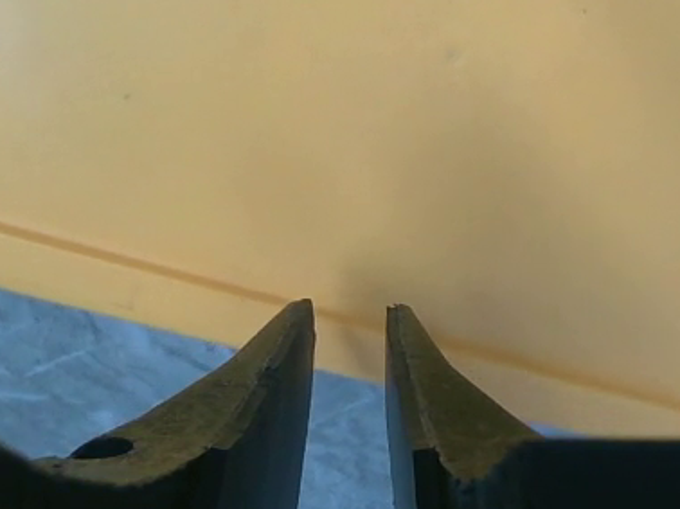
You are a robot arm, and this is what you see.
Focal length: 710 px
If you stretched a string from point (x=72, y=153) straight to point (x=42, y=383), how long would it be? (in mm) 215 mm
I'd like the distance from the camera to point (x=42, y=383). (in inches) 13.3 in
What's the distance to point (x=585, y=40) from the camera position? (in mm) 150 mm
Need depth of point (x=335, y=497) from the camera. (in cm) 36.7 cm
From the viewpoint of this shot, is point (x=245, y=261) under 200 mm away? yes
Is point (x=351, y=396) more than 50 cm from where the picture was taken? no
